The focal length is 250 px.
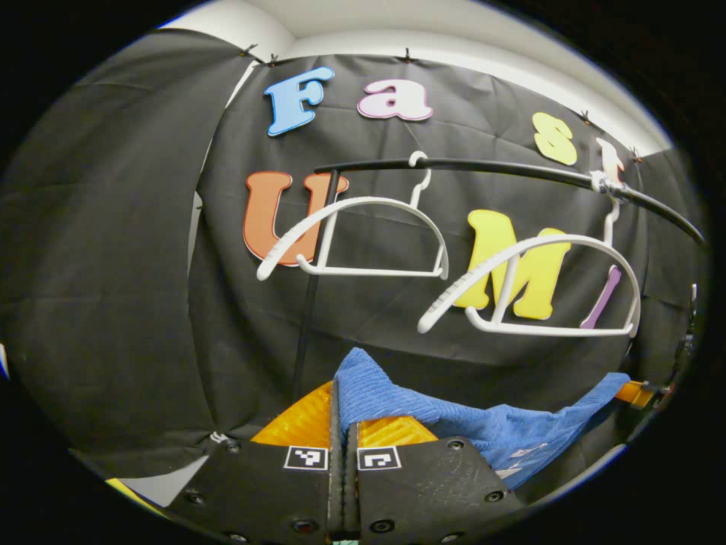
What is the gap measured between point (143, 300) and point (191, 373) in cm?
34.4

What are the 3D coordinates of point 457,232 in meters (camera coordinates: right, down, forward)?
(0.235, -0.114, 0.562)

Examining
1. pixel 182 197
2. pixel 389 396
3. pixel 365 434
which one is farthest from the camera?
pixel 182 197

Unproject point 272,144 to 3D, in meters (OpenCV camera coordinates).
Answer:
(-0.252, -0.423, 0.570)

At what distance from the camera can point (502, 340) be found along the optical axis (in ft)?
1.80

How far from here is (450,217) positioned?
1.833 ft

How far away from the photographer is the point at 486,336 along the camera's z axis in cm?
55.3

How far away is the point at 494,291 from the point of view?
0.55 metres

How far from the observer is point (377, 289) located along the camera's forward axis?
58.2cm

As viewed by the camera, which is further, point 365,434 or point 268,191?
point 268,191

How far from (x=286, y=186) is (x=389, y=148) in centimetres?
29.3

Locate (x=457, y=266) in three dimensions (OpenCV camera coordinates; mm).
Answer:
(238, -17, 574)

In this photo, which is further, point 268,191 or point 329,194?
point 268,191

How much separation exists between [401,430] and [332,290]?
1.715 feet

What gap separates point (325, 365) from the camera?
2.016 feet

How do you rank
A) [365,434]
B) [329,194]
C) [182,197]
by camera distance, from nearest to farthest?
1. [365,434]
2. [329,194]
3. [182,197]

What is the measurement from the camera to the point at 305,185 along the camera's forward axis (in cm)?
57.7

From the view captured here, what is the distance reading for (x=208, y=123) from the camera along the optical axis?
1.570ft

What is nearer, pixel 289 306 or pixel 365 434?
pixel 365 434

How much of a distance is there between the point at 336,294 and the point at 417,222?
0.28 meters

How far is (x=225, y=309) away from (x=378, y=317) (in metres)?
0.46

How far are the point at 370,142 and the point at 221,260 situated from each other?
0.56 metres

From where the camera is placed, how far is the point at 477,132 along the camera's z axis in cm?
51.3
